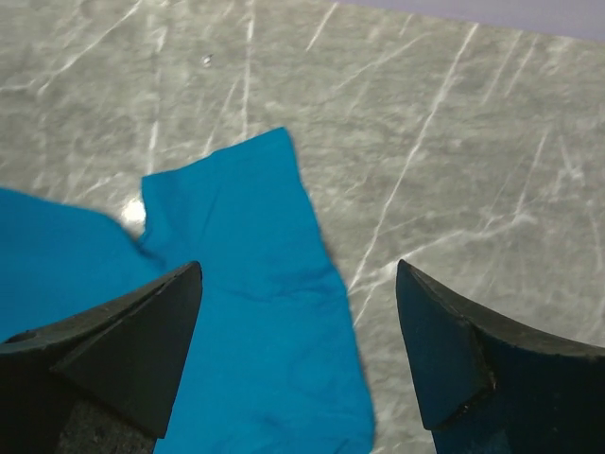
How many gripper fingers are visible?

There are two gripper fingers visible.

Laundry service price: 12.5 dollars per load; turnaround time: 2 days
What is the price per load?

12.5 dollars per load

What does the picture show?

A blue piece of fabric lies on a grey, marble-patterned surface, with two black gripper fingers at the bottom of the view.

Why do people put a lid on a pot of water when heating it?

A lid traps heat and steam, so the water boils faster.

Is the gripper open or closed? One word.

Open

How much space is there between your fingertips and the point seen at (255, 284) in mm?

approx. 230 millimeters

